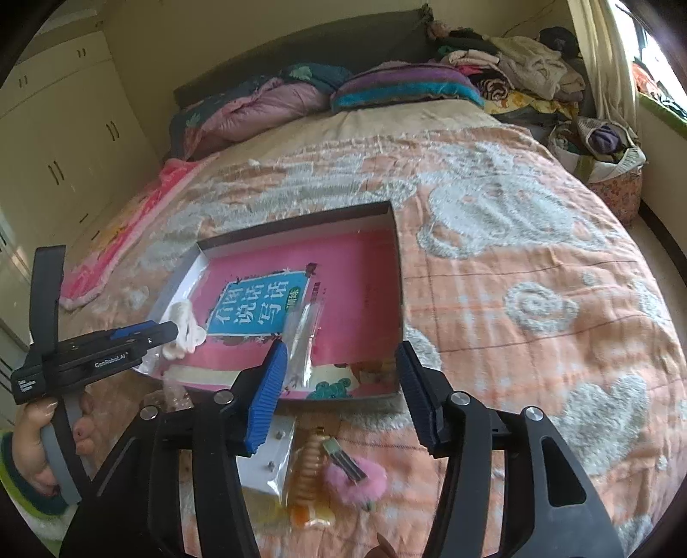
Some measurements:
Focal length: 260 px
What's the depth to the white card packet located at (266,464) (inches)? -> Estimated at 5.8 inches.
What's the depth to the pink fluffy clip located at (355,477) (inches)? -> Estimated at 5.0 inches.
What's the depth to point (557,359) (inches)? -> Estimated at 6.1 inches.
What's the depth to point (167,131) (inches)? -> Estimated at 75.7 inches.
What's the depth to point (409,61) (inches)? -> Estimated at 50.2 inches.
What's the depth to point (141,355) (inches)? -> Estimated at 6.2 inches.
